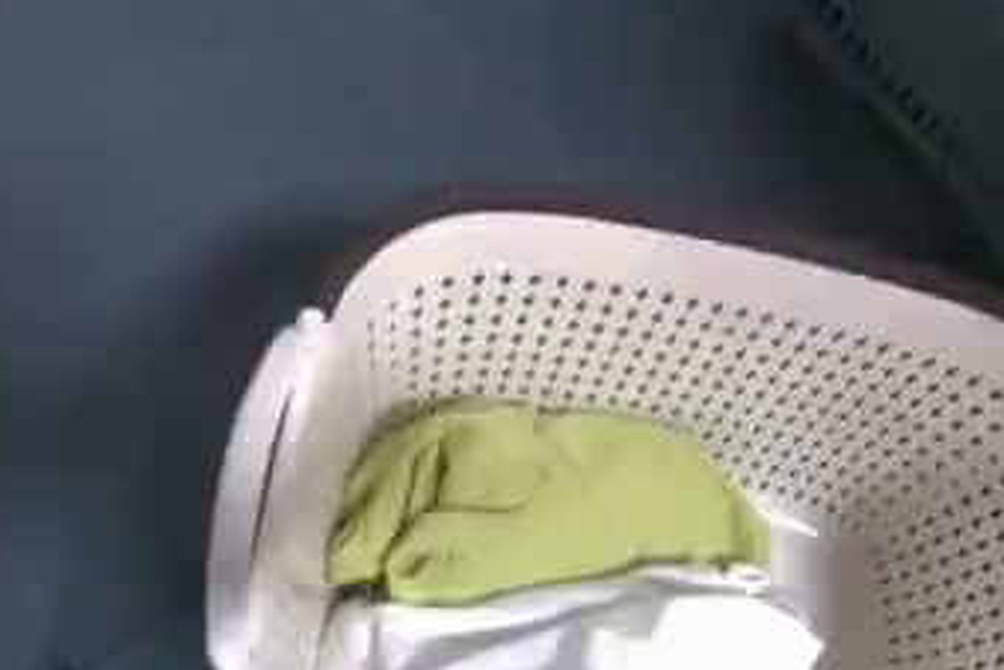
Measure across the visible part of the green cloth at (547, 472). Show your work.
Physical span ≈ 9.1 cm
Edges: (547, 407), (547, 585)
Span in the image = 585 - 407 = 178 px
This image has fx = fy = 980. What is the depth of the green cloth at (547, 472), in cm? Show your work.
Depth = focal length * physical span / span in the image = 980 * 9.1 / 178 = 50.1 cm
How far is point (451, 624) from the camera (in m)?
0.431
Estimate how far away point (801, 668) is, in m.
0.477
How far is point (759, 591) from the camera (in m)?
0.500
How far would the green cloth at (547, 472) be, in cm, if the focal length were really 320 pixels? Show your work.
Depth = focal length * physical span / span in the image = 320 * 9.1 / 178 = 16.4 cm
